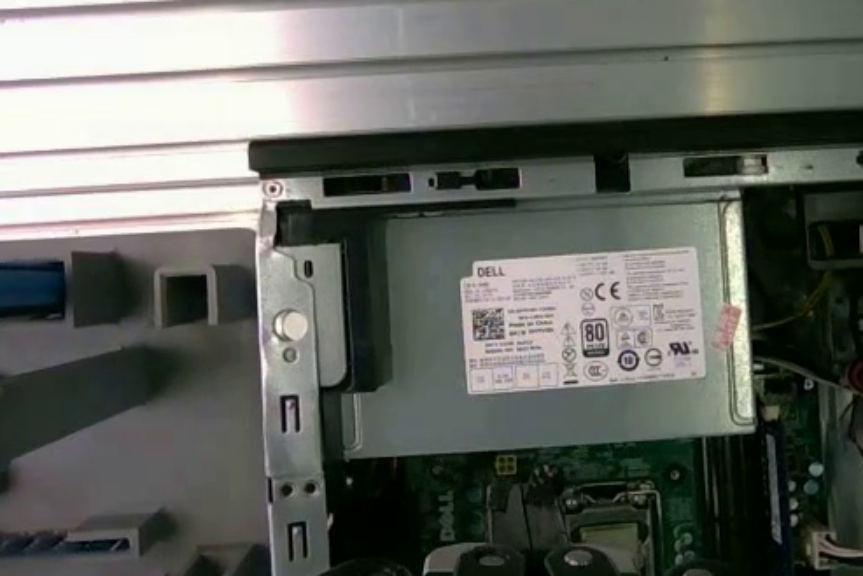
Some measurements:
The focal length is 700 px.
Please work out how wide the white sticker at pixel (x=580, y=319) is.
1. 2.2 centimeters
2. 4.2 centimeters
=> 2
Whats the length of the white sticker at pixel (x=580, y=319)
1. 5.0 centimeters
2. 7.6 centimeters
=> 2
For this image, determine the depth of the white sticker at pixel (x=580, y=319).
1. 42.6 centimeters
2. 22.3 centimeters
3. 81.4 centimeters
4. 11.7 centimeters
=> 2
